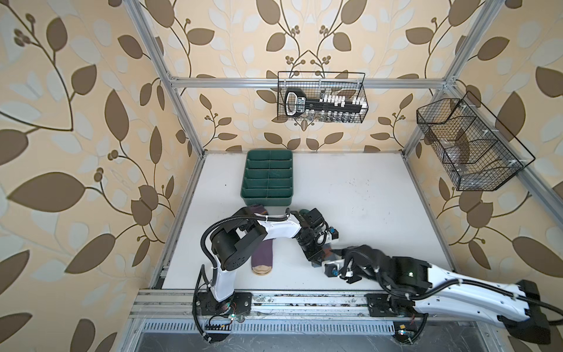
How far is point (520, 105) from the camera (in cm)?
64.1
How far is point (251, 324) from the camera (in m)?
0.72
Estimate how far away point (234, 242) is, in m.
0.51
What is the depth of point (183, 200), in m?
1.09
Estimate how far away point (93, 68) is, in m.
0.61
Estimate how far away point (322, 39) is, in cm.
81.5
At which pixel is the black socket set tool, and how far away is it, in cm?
(296, 104), 85.2 cm
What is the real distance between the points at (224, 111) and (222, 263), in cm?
78.3
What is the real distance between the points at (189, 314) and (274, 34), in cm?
103.9
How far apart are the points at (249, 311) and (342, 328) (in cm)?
31.2
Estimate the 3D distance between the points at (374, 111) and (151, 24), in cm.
98.5
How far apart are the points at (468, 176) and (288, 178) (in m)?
0.66
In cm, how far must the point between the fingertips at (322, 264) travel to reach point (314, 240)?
12.2
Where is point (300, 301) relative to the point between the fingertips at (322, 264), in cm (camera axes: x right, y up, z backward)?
-8.9, -10.1, 6.6
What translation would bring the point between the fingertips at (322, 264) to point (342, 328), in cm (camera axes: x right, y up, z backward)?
4.6, -16.1, 12.0
